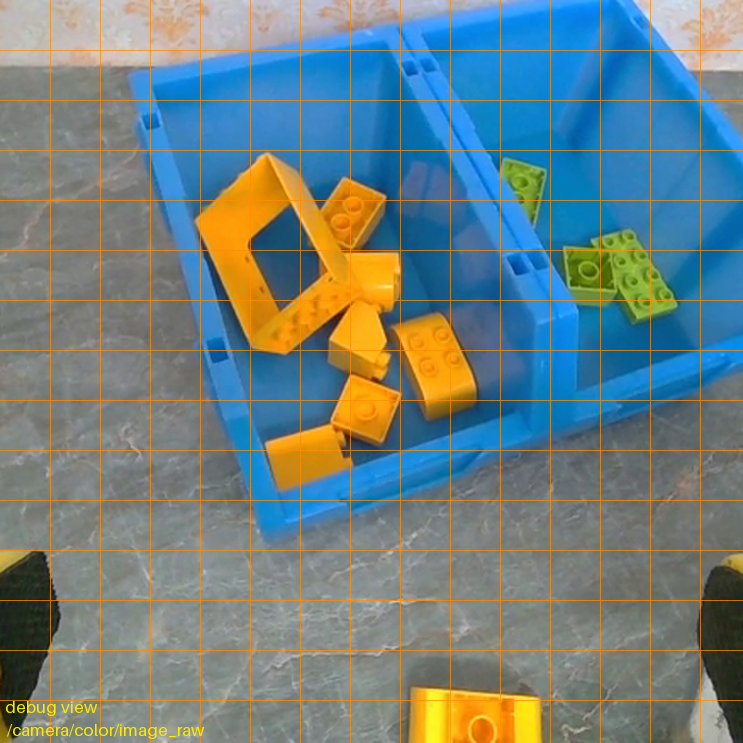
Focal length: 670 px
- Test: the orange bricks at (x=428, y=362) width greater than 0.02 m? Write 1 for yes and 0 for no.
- 1
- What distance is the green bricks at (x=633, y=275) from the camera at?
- Estimated at 0.432 m.
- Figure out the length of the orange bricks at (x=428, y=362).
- Probably 0.059 m.
